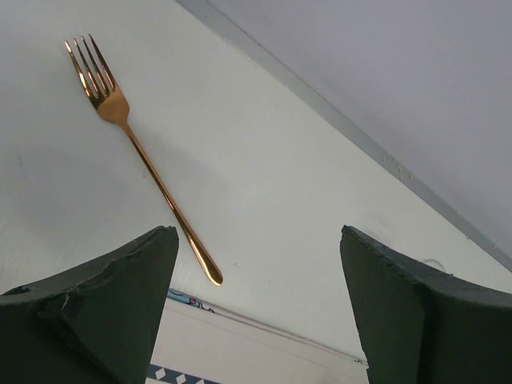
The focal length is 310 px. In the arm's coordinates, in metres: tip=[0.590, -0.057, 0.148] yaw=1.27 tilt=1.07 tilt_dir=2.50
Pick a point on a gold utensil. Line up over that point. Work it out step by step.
Gold utensil: at (104, 92)
Where the gripper would land: (177, 229)
Gap right in the image ≈ -0.061 m
Gap up in the image ≈ 0.102 m
Image right, in the arm's axes = (cos(yaw), sin(yaw)) = (cos(1.27), sin(1.27)) = (0.296, 0.955)
Image up, in the arm's axes = (-sin(yaw), cos(yaw)) = (-0.955, 0.296)
Move = gap right × image right + gap up × image up = -0.061 × (0.296, 0.955) + 0.102 × (-0.955, 0.296) = (-0.115, -0.028) m
New position = tip + move = (0.590, -0.057) + (-0.115, -0.028) = (0.475, -0.085) m
Length of the move = √((-0.115)² + (-0.028)²) = 0.118 m
Lined up before the move (within 0.02 m)? 0.118 ≥ 0.02, so no
